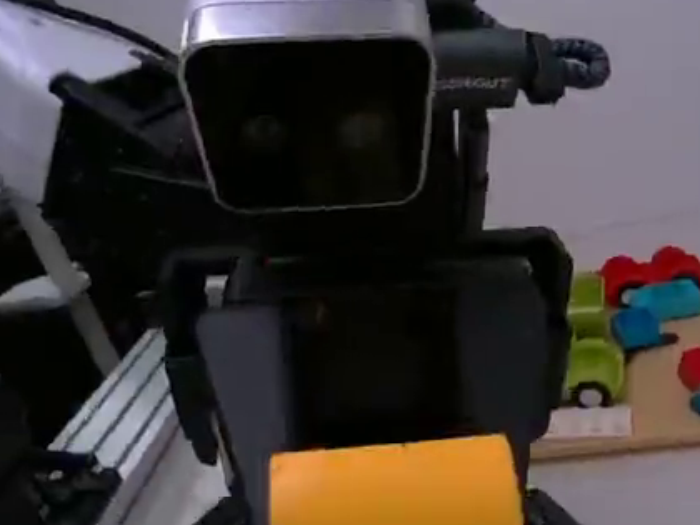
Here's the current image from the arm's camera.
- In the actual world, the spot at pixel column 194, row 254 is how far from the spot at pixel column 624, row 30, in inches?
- about 26.7 in
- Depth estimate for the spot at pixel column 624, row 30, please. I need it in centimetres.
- about 69.9 cm
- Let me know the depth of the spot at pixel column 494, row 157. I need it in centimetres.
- about 77.4 cm
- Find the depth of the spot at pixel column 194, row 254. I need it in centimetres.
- about 16.1 cm
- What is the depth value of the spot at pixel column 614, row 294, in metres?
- about 0.608 m
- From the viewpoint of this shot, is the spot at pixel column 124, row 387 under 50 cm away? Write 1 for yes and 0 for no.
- 0
